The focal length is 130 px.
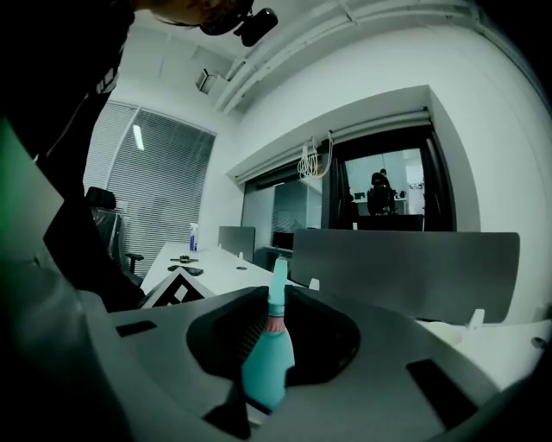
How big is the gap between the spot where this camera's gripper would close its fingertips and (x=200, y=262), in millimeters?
816

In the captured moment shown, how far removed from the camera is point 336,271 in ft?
1.348

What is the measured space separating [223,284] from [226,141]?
1982mm

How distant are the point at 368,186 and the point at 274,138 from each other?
2.854 feet

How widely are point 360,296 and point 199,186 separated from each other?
187.2cm

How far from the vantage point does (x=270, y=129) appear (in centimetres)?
108.7

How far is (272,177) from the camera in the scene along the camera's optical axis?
1718 mm

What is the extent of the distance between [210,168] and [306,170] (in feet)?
4.459

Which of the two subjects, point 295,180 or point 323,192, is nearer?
point 323,192

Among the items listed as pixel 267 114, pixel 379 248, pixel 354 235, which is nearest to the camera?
pixel 379 248

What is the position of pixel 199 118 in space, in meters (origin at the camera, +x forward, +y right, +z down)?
(1.402, -1.091, -1.470)

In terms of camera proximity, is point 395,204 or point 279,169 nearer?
point 395,204

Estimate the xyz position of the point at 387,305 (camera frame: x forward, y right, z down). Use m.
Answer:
(0.272, 0.321, 0.239)

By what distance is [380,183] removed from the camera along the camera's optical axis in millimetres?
827

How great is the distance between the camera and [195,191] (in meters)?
1.493

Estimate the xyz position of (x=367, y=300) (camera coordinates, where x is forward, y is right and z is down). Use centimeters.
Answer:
(31.9, 28.1, 24.1)

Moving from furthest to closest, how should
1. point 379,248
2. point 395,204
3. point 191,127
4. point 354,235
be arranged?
point 191,127 > point 395,204 > point 354,235 > point 379,248

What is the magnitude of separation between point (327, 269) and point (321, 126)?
932mm

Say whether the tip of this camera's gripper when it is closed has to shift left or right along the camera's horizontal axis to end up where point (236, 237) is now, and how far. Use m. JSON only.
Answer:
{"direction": "left", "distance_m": 0.321}

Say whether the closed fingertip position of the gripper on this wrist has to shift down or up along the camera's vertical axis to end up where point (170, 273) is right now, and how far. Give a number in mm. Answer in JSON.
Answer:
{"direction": "down", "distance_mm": 176}

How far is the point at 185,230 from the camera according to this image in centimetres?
142.1

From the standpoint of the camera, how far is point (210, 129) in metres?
1.519

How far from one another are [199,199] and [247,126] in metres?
1.175

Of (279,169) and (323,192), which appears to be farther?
(279,169)

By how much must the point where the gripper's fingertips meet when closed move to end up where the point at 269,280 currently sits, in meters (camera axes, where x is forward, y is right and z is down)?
(0.482, -0.027, 0.219)

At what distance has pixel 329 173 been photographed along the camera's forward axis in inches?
34.64

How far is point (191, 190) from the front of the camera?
1.462m
